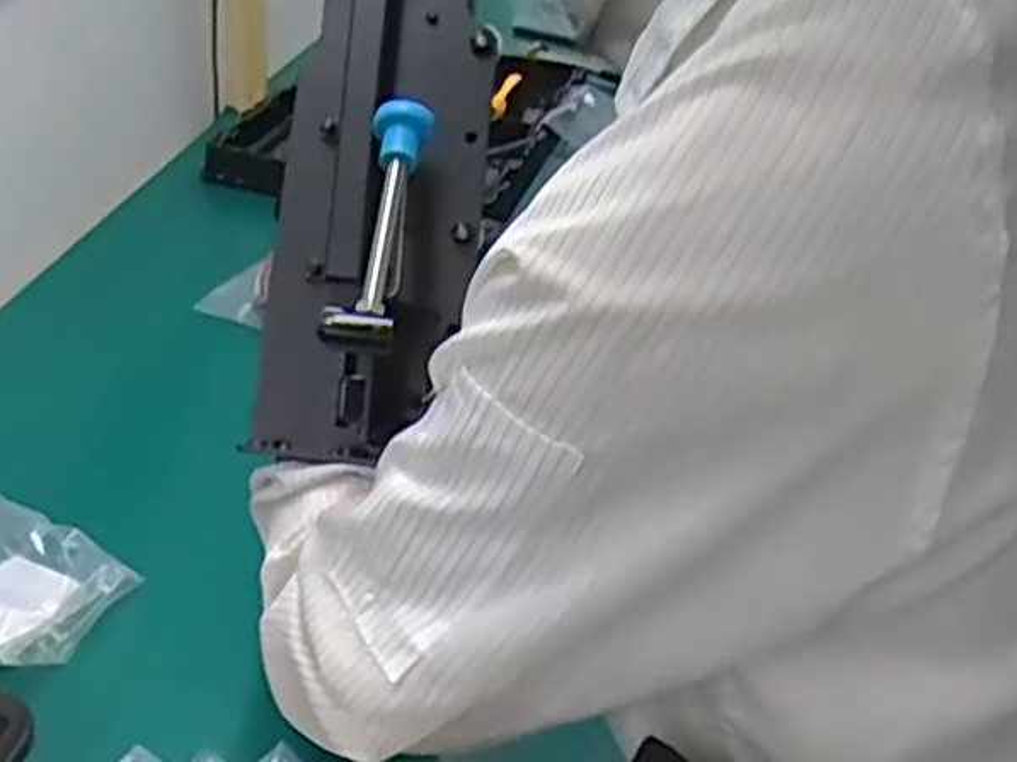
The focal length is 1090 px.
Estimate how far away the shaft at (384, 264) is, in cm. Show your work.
Edges: (401, 98), (352, 347)
Physical span ≈ 11.7 cm
Span in pixels = √((401 - 352)² + (347 - 98)²) = 254 px
Distance = focal length × physical span / span in pixels = 1090 × 11.7 / 254 = 50.2 cm
